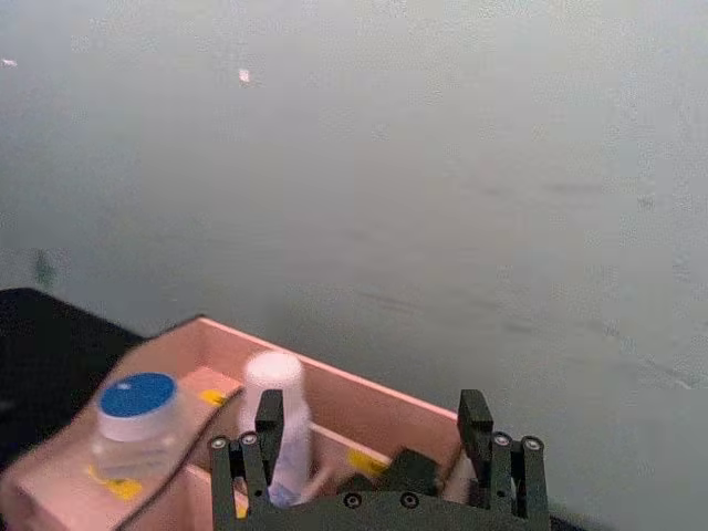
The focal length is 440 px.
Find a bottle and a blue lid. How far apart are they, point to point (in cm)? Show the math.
Bottle: at (136, 439), depth ≈ 30.0 cm
Blue lid: at (138, 393), depth ≈ 31.3 cm
Difference across the image ≈ 2.9 cm
Depth difference = 31.3 - 30.0 = 1.3 cm
Total distance = √(difference across the image² + depth difference²) = √(2.9² + 1.3²) = 3.2 cm
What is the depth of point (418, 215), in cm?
38.2
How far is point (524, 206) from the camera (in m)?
0.337
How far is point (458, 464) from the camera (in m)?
0.264
